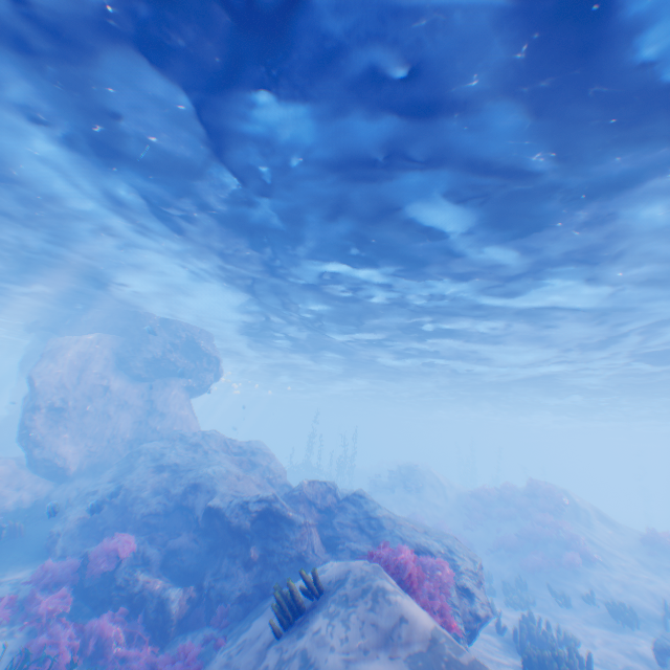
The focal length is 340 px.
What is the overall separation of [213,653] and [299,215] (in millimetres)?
11982

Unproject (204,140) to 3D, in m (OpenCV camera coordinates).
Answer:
(-3.33, -4.97, 8.57)

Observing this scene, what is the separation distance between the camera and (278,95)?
7.21 meters

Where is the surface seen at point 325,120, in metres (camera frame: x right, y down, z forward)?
(-0.23, -4.90, 7.67)

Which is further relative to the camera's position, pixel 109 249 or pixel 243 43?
pixel 109 249

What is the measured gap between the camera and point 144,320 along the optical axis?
22375 millimetres

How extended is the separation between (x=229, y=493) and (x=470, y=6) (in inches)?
571

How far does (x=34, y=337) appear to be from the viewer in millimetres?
35531

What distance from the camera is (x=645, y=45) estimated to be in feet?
18.6

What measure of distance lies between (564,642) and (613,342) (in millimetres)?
14723

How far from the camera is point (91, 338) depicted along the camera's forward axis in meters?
20.8

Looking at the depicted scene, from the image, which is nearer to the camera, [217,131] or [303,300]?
[217,131]

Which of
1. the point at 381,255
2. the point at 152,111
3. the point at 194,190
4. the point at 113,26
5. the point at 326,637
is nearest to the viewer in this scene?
the point at 326,637

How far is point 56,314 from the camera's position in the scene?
25.1m

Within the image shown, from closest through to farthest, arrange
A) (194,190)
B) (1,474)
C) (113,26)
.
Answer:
(113,26)
(194,190)
(1,474)

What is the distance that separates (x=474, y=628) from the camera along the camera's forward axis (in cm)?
932

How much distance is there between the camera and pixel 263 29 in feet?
19.9

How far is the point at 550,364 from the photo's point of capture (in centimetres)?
2455

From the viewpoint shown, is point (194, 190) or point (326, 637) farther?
point (194, 190)

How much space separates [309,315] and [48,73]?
1434cm

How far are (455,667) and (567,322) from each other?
1668 cm

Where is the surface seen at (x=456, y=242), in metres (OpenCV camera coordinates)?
(4.20, -3.19, 11.54)

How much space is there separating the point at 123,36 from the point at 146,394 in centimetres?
1939
